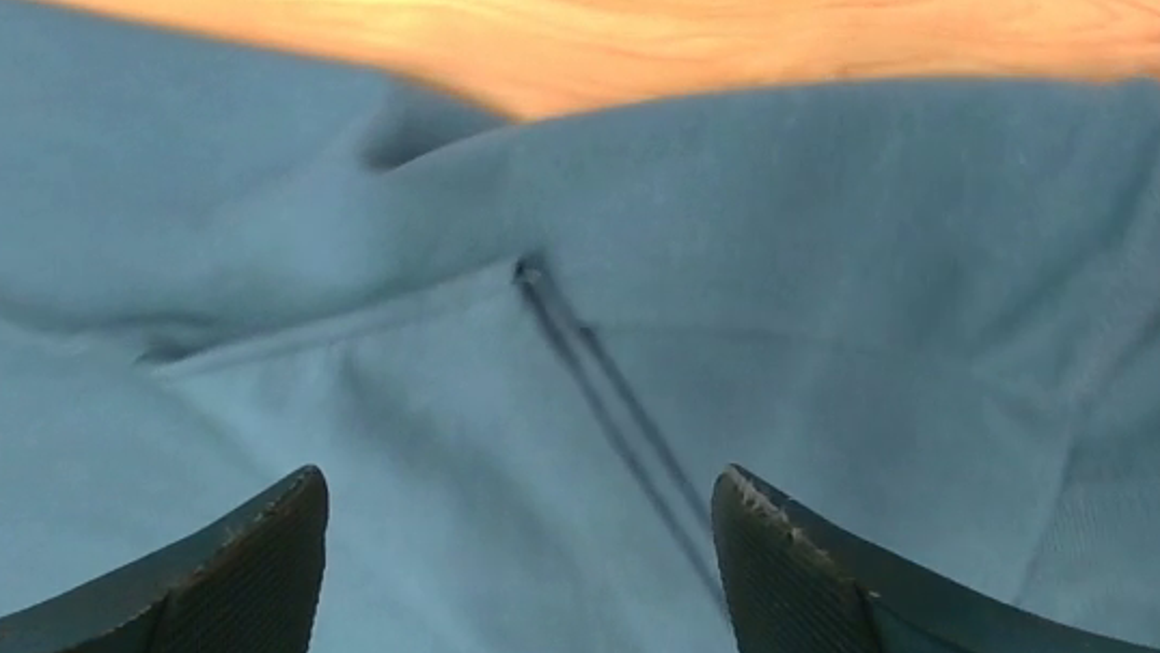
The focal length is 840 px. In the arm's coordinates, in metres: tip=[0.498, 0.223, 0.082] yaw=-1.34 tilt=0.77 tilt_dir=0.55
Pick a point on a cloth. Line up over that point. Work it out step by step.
Cloth: at (164, 270)
Where the gripper would land: (590, 428)
Gap right in the image ~ -0.118 m
Gap up in the image ~ 0.037 m
Image right, in the arm's axes = (cos(yaw), sin(yaw)) = (cos(-1.34), sin(-1.34)) = (0.229, -0.973)
Image up, in the arm's axes = (-sin(yaw), cos(yaw)) = (0.973, 0.229)
Move = gap right * image right + gap up * image up = -0.118 * (0.229, -0.973) + 0.037 * (0.973, 0.229) = (0.009, 0.123) m
New position = tip + move = (0.498, 0.223) + (0.009, 0.123) = (0.507, 0.346) m
Length of the move = sqrt(0.009**2 + 0.123**2) = 0.123 m
Already lined up (within 0.02 m)? 0.123 >= 0.02, so no
